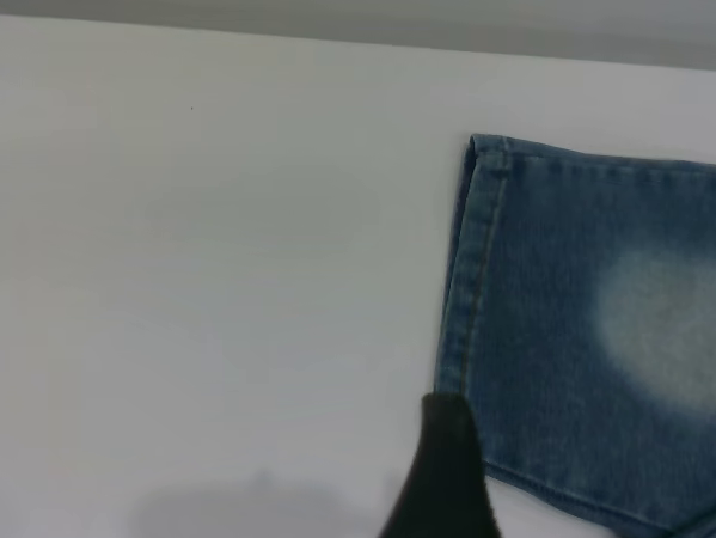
Depth-wise, the spot at pixel (106, 158) exceeds the spot at pixel (342, 513) by 5.8 centimetres.
The depth of the spot at pixel (387, 310) is 39.7 centimetres.
From where the picture was taken, the spot at pixel (318, 334) is about 38.6 centimetres away.
Along the camera's viewing axis, the spot at pixel (214, 270) is 39.1 centimetres out.
The z-distance from the camera to the spot at pixel (493, 411) is 37.8 centimetres.
Measured from the camera, the spot at pixel (605, 323) is 40.6 centimetres away.
The 3D distance between the spot at pixel (605, 323) and the spot at pixel (342, 513) comes to 17.7 centimetres.
The actual distance between the spot at pixel (493, 411) and the spot at pixel (214, 270) is close to 16.4 centimetres.
